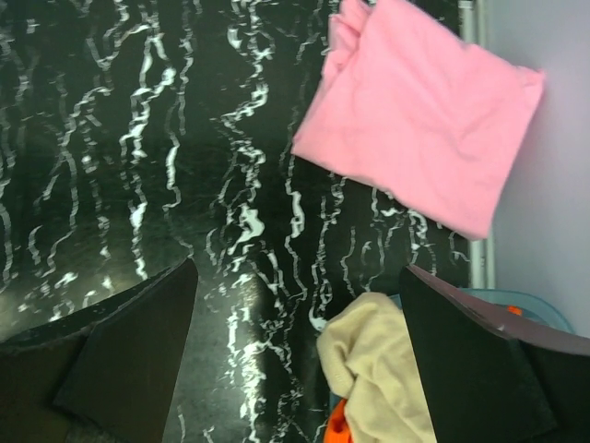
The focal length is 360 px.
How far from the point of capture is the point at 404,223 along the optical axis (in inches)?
16.76

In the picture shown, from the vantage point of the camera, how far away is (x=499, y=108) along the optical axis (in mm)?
395

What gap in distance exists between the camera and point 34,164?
15.52 inches

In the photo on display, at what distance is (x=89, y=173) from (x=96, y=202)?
3.4cm

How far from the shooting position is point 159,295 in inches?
4.39

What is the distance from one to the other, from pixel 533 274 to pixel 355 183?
218 mm

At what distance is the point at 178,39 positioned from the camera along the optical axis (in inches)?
16.38

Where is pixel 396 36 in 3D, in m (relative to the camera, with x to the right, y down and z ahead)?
(0.108, -0.208, 0.394)

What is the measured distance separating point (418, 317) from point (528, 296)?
293 millimetres

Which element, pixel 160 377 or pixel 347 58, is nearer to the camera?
pixel 160 377

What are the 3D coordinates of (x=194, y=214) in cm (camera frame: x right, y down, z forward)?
(-11.8, -1.2, 40.6)

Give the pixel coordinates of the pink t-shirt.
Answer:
(420, 138)

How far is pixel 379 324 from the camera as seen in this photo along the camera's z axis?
12.16 inches

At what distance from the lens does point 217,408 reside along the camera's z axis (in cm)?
39.6

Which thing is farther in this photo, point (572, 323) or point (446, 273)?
point (446, 273)

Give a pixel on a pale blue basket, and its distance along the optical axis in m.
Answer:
[535,303], 0.347 m

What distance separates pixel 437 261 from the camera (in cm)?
42.6

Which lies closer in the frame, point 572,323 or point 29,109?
point 572,323

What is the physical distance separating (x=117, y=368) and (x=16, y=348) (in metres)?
0.028
